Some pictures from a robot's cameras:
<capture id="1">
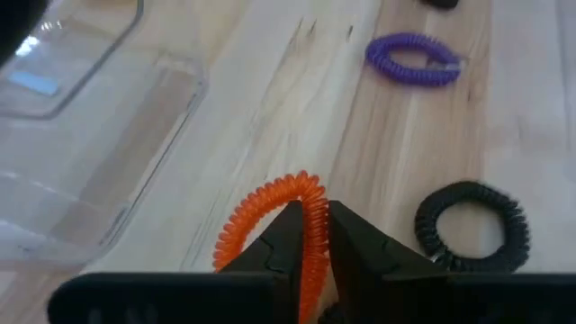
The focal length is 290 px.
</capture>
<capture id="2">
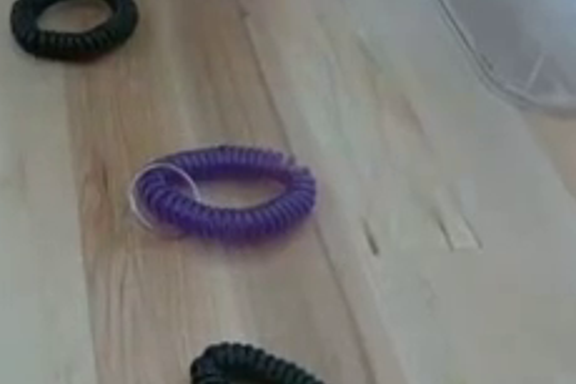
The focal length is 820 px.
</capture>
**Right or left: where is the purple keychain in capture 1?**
right

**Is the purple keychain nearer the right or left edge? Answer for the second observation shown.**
left

